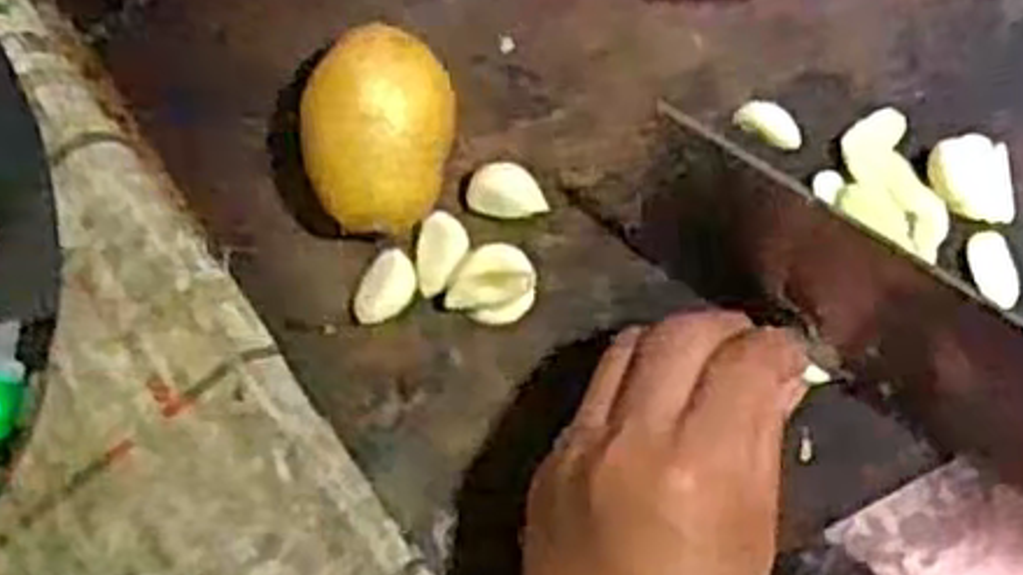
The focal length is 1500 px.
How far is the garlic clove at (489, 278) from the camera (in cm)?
50.9
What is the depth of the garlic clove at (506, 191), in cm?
50.8
